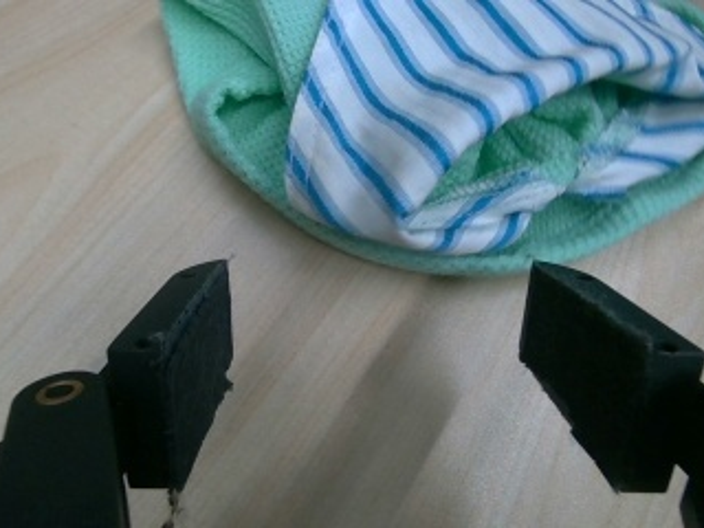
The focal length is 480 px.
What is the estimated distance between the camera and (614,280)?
143 mm

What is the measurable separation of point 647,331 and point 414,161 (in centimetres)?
6.8

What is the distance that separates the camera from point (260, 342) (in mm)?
122

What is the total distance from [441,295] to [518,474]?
0.160 feet

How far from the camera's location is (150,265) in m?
0.125

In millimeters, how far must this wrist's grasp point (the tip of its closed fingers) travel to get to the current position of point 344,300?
18

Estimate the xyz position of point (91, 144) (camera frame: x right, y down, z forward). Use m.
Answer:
(-0.076, -0.035, 0.136)

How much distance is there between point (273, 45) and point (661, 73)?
0.110 m

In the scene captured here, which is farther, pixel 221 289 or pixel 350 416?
pixel 350 416

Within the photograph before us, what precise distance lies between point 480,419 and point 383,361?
2.9 cm

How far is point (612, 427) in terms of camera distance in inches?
2.91

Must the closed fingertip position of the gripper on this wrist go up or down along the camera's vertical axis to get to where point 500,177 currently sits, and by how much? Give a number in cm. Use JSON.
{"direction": "up", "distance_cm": 3.1}

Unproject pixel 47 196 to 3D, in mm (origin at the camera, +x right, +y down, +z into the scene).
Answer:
(-84, -18, 128)

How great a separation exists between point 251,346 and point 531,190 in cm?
8.4

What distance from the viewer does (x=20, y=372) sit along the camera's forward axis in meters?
0.111

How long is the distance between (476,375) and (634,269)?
6.2 cm

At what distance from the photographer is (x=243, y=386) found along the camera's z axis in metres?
0.118

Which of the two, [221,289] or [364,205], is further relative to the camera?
[364,205]

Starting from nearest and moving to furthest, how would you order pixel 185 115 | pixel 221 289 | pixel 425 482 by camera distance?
pixel 221 289 → pixel 425 482 → pixel 185 115

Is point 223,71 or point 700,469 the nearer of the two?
point 700,469

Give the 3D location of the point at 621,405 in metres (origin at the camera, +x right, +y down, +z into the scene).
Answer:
(0.040, 0.021, 0.072)

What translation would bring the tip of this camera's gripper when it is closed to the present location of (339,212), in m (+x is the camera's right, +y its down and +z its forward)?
(-0.009, -0.021, 0.007)

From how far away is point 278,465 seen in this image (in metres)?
0.113

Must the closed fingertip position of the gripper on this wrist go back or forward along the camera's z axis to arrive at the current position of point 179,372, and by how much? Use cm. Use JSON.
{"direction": "back", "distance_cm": 4.7}

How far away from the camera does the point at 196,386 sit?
7.4 cm

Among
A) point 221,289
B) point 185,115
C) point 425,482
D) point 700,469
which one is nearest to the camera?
point 700,469

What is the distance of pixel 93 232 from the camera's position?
126 mm
